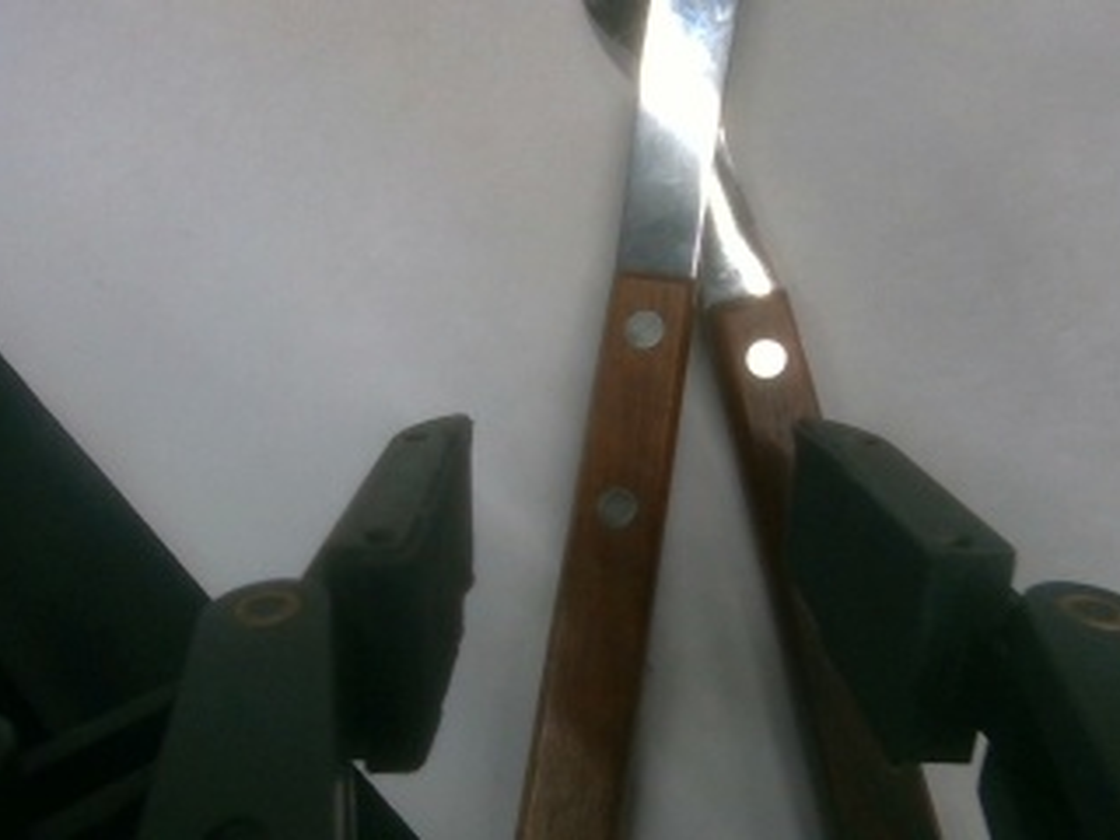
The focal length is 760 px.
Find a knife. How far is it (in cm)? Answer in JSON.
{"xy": [617, 519], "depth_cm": 11.6}
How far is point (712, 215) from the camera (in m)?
0.12
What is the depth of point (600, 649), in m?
0.12
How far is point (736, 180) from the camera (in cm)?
12.8
